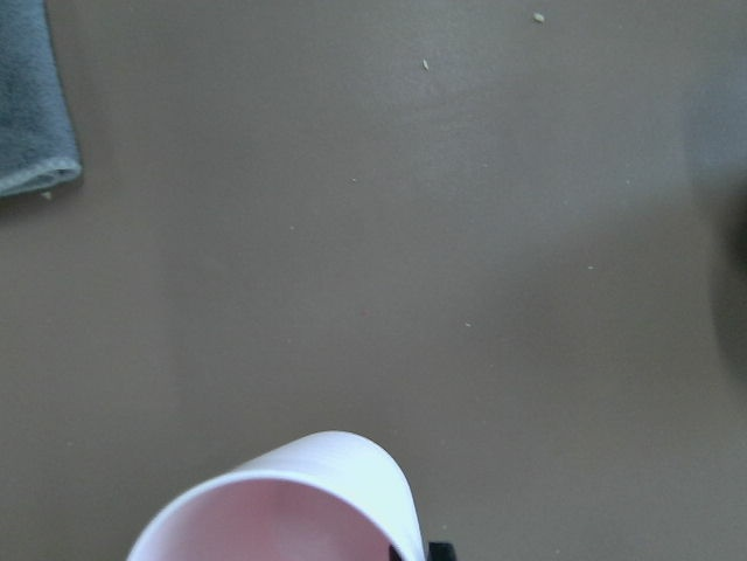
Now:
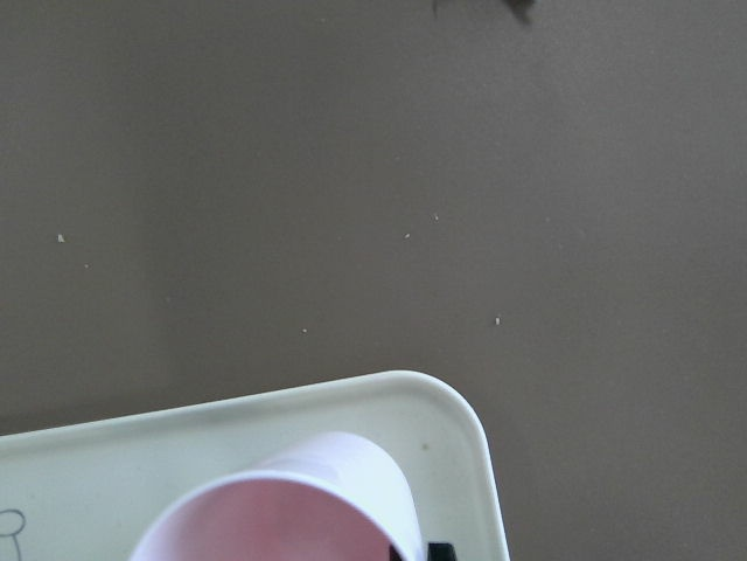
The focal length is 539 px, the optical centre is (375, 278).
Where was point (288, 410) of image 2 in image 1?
out of view
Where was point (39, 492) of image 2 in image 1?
out of view
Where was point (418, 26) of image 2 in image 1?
out of view
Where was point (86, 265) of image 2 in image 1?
out of view
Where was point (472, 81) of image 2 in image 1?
out of view
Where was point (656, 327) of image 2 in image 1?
out of view
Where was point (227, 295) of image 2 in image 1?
out of view
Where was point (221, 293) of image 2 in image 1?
out of view
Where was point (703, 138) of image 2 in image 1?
[21, 421]
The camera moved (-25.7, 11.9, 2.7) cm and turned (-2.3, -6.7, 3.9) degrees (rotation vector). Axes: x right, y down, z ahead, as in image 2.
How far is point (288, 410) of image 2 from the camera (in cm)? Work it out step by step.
Same point in image 1: out of view, so can't triangulate
Estimated depth ≈ 23.8 cm
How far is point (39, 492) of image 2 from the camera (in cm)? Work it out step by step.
Same point in image 1: out of view, so can't triangulate
Estimated depth ≈ 25.2 cm
